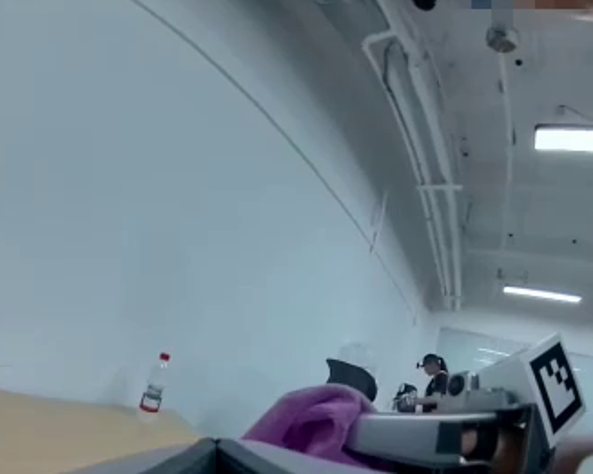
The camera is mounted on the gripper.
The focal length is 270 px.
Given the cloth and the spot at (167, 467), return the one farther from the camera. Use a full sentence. Of the cloth and the spot at (167, 467), the more distant from the viewpoint is the cloth.
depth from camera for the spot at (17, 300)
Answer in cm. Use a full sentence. The z-distance from the camera to the spot at (17, 300) is 46.2 cm.
